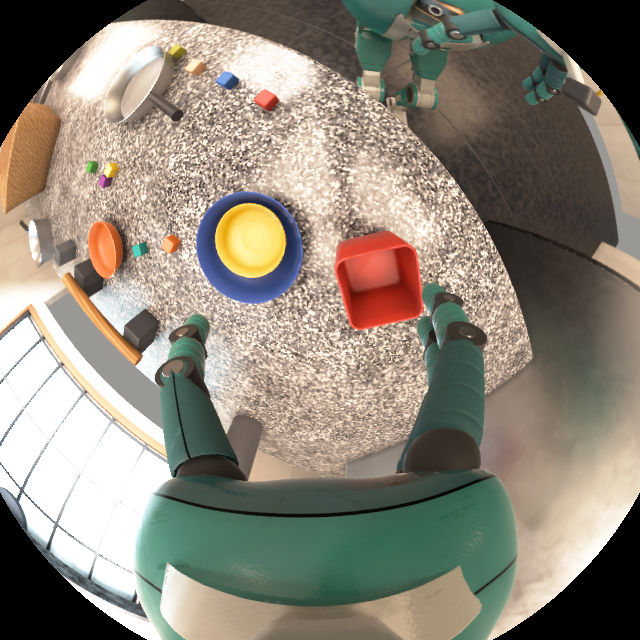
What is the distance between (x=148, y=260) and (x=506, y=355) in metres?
0.922

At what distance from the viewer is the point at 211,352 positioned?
1.657 ft

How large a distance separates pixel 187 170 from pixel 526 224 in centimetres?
182.9

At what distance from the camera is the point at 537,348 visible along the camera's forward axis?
425mm

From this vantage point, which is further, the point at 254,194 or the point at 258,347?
the point at 258,347

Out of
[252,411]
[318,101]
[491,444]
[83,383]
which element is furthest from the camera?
[83,383]

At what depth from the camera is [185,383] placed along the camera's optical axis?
6.8 centimetres

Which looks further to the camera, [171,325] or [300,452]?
[300,452]

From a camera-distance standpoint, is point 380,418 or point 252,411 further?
point 252,411

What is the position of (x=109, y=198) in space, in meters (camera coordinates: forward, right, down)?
(0.302, -0.525, -0.303)

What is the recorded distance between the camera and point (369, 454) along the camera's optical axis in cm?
71.1

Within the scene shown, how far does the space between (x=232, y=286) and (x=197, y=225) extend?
144 mm

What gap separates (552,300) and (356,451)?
0.890 meters

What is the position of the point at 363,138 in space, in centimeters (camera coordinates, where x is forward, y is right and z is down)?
(25.1, 6.7, -27.9)

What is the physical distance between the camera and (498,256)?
314 millimetres

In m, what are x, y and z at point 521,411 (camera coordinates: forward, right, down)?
(0.375, 0.543, 0.247)

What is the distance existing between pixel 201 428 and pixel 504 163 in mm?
1717

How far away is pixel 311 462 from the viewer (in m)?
0.789

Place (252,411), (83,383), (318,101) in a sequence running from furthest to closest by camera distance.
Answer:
(83,383), (252,411), (318,101)

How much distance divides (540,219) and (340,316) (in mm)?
1759

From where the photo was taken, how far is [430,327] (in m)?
0.119

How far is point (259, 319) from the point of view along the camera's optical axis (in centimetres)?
43.8

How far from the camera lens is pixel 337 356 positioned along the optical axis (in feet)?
1.536
